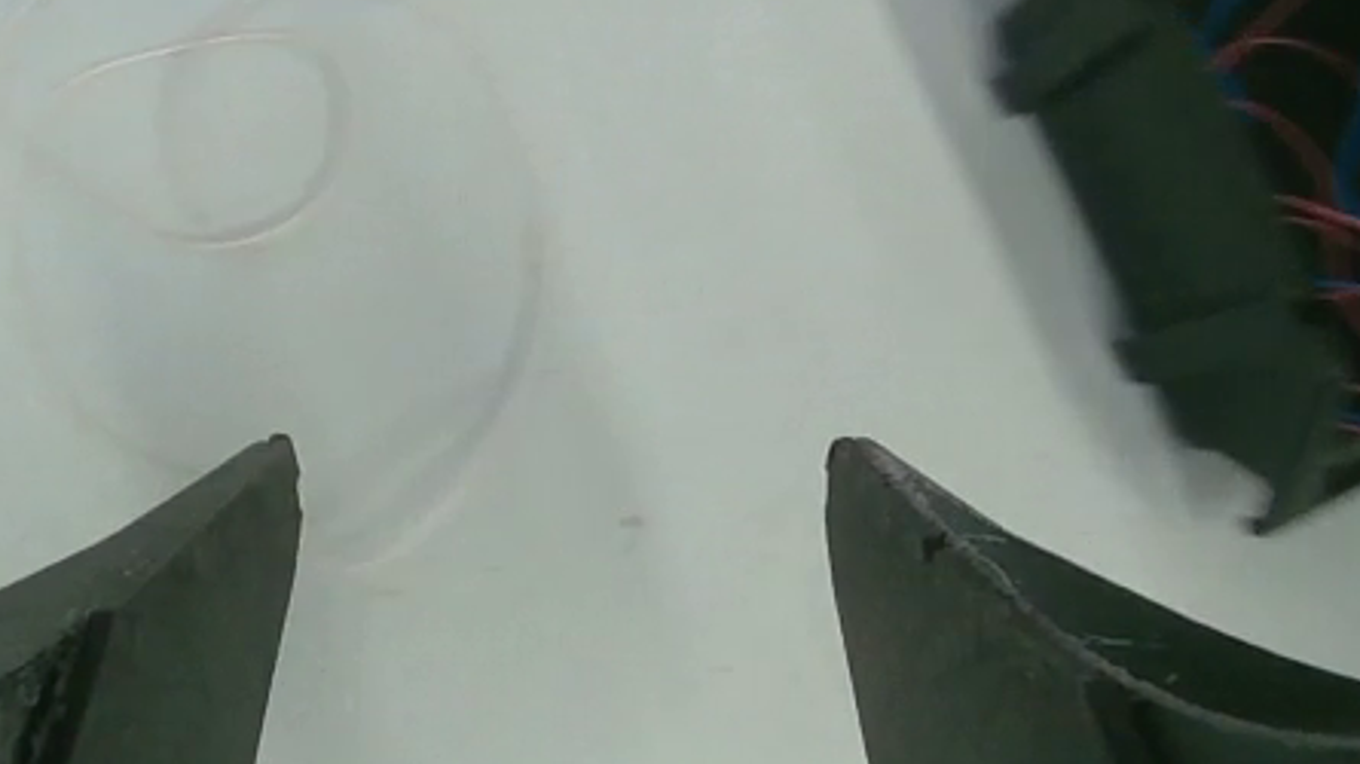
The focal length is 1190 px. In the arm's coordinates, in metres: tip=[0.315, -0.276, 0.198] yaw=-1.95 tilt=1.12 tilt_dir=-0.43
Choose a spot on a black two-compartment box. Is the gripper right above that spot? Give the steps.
Black two-compartment box: at (1257, 365)
Where the gripper would land: (487, 540)
Error right in the picture ~ 0.196 m
Error up in the picture ~ 0.040 m
Picture right, in the arm's axes = (cos(yaw), sin(yaw)) = (cos(-1.95), sin(-1.95)) = (-0.370, -0.929)
Picture up, in the arm's axes = (-sin(yaw), cos(yaw)) = (0.929, -0.370)
Move = error right * picture right + error up * picture up = 0.196 * (-0.370, -0.929) + 0.040 * (0.929, -0.370) = (-0.035, -0.197) m
Goal = tip + move = (0.315, -0.276) + (-0.035, -0.197) = (0.280, -0.473) m
Distance to move = sqrt((-0.035)**2 + (-0.197)**2) = 0.200 m
Lined up (within 0.02 m)? 0.200 >= 0.02, so no
